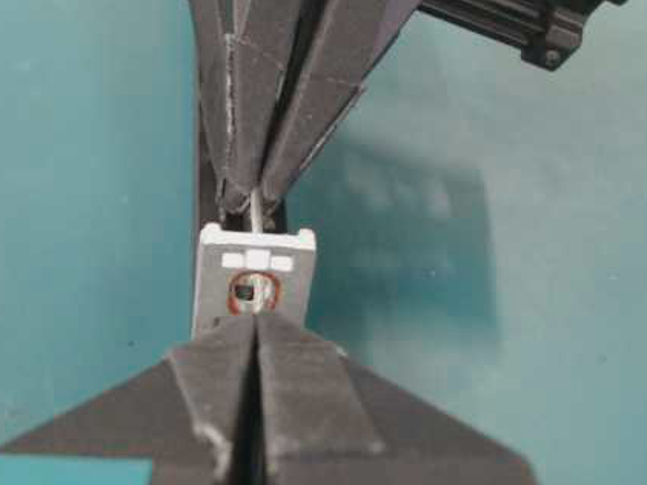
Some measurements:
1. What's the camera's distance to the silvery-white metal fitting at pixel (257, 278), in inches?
7.1 inches, roughly.
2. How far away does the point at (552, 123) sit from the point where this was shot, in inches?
About 12.7 inches from the camera.
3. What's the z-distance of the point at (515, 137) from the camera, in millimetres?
It's 314 millimetres away.
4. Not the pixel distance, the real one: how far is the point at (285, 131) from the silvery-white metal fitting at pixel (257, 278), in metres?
Roughly 0.027 metres in a straight line.
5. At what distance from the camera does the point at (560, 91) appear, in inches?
It's roughly 13.2 inches from the lens.
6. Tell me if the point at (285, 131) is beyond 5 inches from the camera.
Yep.
